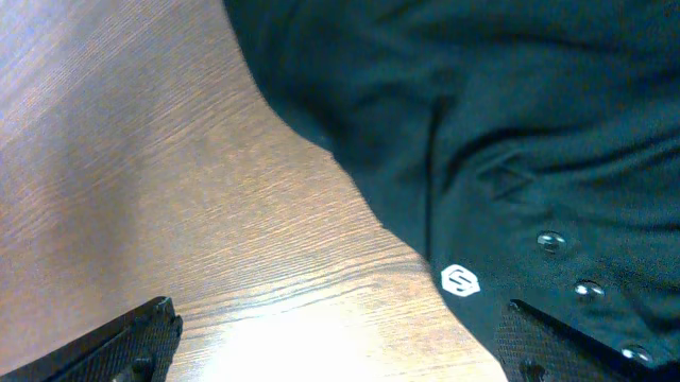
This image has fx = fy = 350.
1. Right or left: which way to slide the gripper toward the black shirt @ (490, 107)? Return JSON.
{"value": "right"}
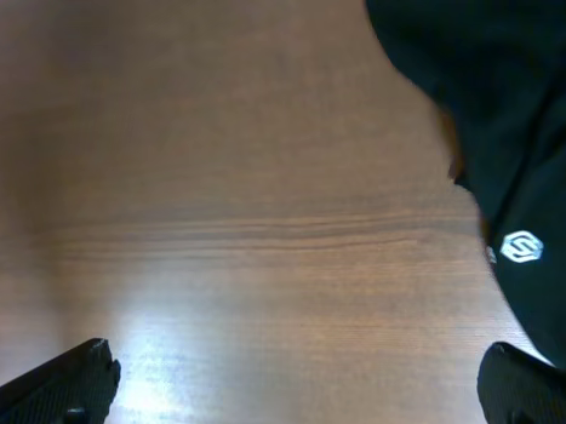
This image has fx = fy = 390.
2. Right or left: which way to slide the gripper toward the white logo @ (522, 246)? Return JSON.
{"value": "right"}
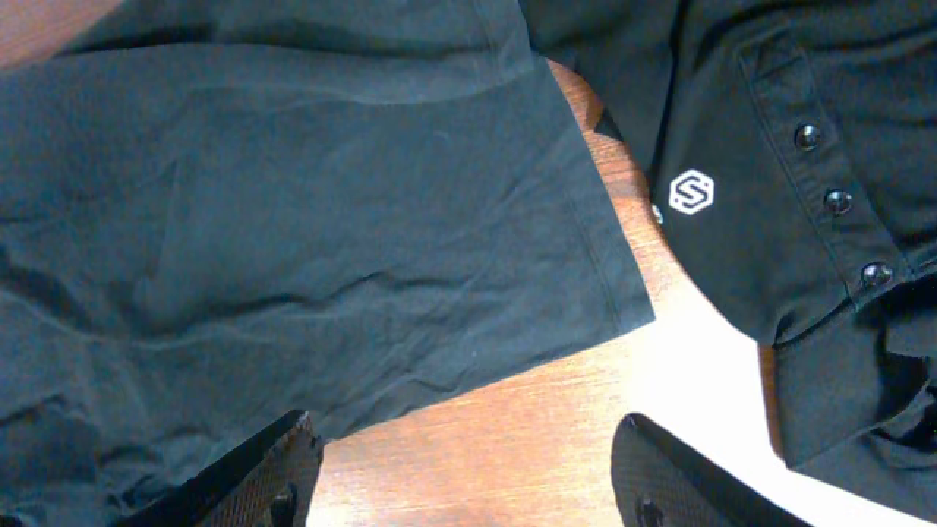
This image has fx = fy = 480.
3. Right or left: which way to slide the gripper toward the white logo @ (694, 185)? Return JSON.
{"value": "right"}
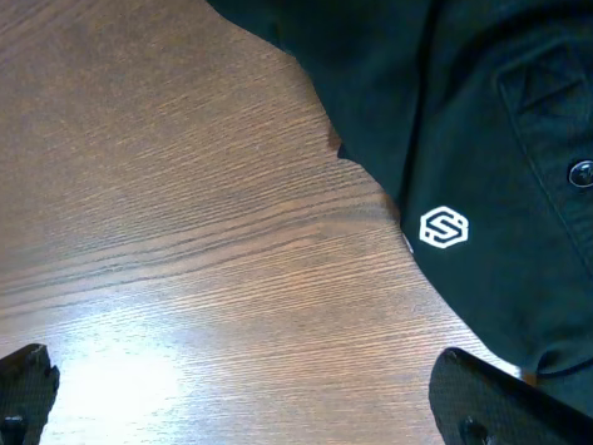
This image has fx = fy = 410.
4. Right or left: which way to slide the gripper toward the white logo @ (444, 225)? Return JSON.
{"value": "right"}
